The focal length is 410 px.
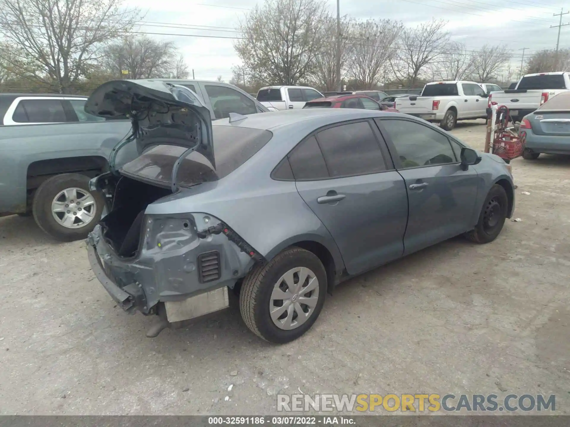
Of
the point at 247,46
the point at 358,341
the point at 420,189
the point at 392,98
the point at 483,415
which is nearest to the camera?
the point at 483,415

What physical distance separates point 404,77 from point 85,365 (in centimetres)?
4221

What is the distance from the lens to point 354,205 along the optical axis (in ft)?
10.6

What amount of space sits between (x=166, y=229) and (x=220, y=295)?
559mm

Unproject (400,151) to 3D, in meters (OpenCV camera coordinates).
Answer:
(1.07, -0.57, 3.75)

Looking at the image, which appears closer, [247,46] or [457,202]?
[457,202]

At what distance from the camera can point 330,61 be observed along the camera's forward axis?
29.7 m

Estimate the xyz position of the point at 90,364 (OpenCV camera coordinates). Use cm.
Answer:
(-138, 108, 289)

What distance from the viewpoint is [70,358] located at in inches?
117

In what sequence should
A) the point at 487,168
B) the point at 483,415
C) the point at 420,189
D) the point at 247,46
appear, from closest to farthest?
the point at 483,415 → the point at 420,189 → the point at 487,168 → the point at 247,46

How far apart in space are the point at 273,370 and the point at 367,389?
2.08 feet

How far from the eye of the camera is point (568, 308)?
3.45 meters

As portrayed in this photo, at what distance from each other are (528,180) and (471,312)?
5617 millimetres

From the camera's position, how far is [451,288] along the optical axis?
12.6 feet

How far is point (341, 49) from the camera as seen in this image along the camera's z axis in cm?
2944

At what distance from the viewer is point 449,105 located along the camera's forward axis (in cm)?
1534

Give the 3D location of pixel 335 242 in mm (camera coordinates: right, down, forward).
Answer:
(387, 226, 3146)

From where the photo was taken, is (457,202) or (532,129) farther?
(532,129)

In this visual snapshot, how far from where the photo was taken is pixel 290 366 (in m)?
2.82

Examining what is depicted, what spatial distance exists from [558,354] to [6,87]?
69.4 feet

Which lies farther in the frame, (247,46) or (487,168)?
(247,46)

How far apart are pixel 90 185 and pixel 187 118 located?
134 centimetres

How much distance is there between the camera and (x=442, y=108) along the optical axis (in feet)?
49.6
